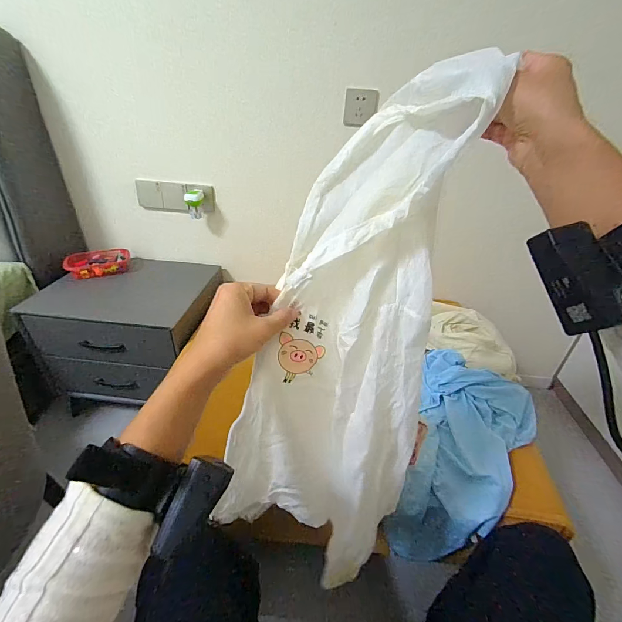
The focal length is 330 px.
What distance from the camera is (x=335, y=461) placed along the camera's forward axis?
0.39m

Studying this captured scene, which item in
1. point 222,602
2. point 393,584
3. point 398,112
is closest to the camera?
point 398,112

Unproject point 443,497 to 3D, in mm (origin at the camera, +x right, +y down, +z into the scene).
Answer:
(244, 343, 613)

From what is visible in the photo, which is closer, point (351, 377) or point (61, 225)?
point (351, 377)

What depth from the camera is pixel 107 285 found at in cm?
110.5

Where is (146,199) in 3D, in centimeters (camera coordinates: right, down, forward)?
(-53.7, -36.6, 109.3)

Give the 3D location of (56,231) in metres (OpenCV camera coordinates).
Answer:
(-0.796, -0.249, 1.045)

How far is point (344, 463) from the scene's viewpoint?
389mm

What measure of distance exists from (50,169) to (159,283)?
1.506ft

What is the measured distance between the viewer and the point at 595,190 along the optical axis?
230 millimetres

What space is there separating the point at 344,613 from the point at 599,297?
2.745ft

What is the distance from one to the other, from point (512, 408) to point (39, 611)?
0.81 meters

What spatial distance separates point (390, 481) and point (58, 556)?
33.9cm

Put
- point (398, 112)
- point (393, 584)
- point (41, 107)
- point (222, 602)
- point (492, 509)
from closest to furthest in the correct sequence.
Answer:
1. point (398, 112)
2. point (222, 602)
3. point (492, 509)
4. point (393, 584)
5. point (41, 107)

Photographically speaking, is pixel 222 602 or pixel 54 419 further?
pixel 54 419

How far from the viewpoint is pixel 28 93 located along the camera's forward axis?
93.9 centimetres

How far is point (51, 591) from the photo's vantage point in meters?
0.20

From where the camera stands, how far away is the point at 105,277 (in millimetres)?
1111

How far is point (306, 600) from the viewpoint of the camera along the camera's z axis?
0.74 meters

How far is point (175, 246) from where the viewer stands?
4.354 feet

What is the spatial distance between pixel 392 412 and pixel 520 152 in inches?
11.22

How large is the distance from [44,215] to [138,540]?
1.12 metres

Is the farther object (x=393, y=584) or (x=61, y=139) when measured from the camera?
(x=61, y=139)
